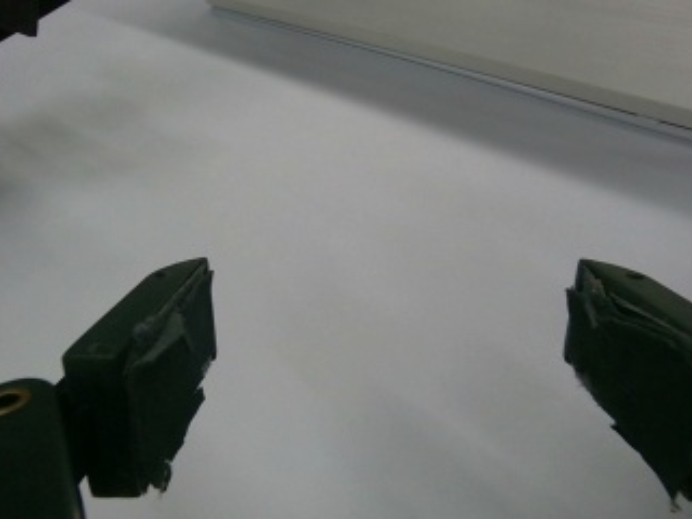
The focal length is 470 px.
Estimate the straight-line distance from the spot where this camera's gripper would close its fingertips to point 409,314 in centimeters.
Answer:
8.7

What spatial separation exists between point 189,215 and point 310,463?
0.147m

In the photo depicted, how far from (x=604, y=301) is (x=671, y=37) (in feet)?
0.757

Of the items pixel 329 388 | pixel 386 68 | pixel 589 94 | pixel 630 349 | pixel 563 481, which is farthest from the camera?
pixel 386 68

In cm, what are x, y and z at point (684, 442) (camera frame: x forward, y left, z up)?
(6.8, -5.0, -2.7)

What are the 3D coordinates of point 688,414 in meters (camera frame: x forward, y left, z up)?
(0.067, -0.050, -0.022)

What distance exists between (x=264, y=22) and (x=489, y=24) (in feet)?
0.563

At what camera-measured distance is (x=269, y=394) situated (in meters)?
0.188

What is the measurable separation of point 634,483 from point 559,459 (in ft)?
0.074

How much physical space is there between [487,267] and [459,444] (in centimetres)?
7.5

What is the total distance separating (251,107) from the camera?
0.299m

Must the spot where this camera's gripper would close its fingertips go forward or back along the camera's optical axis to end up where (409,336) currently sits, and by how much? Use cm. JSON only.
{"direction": "forward", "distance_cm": 7.9}

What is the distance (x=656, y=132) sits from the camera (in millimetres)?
224

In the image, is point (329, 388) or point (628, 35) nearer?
point (329, 388)

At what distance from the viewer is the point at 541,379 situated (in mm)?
171

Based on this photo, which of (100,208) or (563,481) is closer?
(563,481)

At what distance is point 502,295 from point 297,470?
10.5 centimetres

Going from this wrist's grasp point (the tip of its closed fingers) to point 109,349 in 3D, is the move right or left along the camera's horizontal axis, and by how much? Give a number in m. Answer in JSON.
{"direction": "left", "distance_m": 0.043}

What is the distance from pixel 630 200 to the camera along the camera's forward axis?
20.6cm

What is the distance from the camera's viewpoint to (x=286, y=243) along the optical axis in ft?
0.757

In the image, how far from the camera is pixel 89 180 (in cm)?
28.6

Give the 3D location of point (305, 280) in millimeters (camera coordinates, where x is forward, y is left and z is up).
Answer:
(216, 18, -9)

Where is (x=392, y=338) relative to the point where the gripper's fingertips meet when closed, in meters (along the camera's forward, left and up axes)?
(0.079, -0.009, -0.026)

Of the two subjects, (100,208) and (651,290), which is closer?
(651,290)

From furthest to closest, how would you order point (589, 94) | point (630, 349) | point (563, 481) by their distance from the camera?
point (589, 94)
point (563, 481)
point (630, 349)

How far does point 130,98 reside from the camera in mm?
330

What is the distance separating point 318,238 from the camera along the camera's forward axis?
0.750 ft
